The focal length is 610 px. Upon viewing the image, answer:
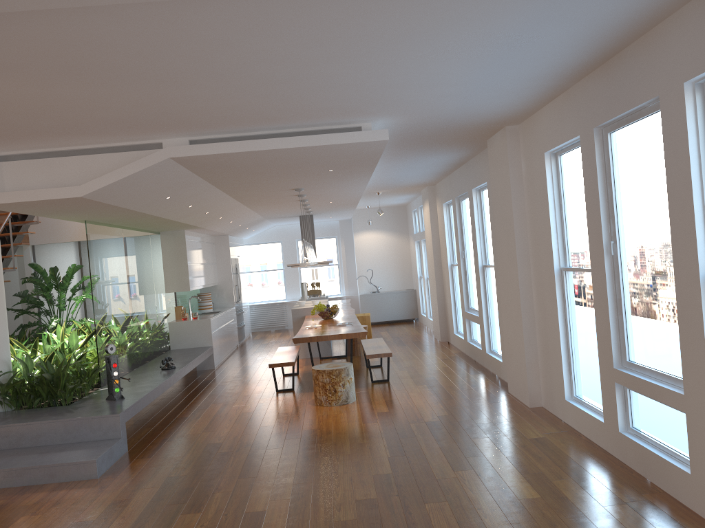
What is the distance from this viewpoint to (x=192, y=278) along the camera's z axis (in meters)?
10.0

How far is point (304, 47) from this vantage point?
3.21m

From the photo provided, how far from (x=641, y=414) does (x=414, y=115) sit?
2.81m

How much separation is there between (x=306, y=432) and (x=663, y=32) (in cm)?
424

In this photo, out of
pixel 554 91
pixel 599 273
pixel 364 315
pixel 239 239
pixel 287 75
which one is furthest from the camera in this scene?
pixel 239 239

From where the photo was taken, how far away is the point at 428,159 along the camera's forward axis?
7.47 m

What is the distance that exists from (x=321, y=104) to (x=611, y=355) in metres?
2.72

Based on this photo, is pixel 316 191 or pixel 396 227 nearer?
pixel 316 191

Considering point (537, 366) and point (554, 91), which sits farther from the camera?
point (537, 366)

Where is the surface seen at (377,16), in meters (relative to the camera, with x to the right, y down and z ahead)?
(0.12, -1.17, 2.88)

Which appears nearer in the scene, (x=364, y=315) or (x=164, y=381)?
(x=164, y=381)

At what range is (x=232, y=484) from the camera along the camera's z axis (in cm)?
448

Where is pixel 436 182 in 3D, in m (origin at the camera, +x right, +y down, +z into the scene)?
(1.39, -1.35, 10.10)

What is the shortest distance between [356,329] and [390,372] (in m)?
1.12

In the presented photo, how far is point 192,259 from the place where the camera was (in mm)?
10126

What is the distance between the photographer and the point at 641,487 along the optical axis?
379 centimetres

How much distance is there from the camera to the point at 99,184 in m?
4.95

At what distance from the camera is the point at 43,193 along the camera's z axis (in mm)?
4934

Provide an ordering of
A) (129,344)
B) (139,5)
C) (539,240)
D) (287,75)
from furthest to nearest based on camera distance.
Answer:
(129,344), (539,240), (287,75), (139,5)

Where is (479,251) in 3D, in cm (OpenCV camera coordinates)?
(164, -16, 788)

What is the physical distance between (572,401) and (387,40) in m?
3.46

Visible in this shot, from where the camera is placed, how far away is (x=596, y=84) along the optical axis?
413cm

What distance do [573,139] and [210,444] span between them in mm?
4053
